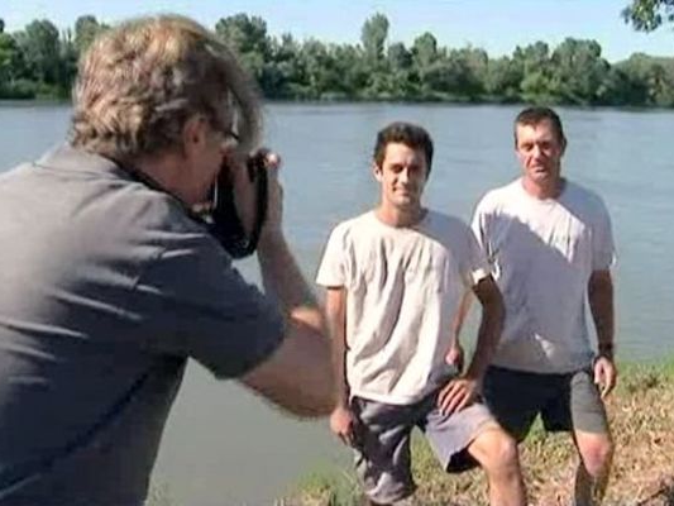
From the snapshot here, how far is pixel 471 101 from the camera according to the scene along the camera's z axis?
62215mm

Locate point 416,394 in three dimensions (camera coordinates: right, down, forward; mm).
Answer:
(253, 448, 4357)

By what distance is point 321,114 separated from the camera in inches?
1971

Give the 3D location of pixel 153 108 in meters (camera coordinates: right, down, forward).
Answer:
(-0.22, -0.17, 1.65)

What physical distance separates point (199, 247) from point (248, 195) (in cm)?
28

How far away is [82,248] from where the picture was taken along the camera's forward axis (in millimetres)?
1589

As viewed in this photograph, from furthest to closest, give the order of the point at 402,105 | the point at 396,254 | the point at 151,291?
the point at 402,105 → the point at 396,254 → the point at 151,291

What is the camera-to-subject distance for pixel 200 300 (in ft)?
5.34

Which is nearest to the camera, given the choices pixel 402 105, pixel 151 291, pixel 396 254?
pixel 151 291

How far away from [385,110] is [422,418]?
47.0 meters

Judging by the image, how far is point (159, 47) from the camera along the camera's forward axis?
168 centimetres

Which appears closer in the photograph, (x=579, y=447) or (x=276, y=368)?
(x=276, y=368)

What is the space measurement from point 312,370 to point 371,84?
5639 cm

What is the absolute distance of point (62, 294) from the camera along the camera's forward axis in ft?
5.21

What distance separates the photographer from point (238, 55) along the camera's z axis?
1.82 m

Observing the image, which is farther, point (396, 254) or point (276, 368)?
point (396, 254)

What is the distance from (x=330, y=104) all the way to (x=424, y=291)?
52.5m

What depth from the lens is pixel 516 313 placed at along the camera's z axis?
480 cm

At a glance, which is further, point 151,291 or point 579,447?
point 579,447

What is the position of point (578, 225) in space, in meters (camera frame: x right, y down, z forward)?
(0.83, -0.09, 4.73)

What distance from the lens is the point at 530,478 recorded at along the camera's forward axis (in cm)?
660

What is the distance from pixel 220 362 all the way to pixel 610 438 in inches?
131

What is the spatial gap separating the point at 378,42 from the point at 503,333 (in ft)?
182
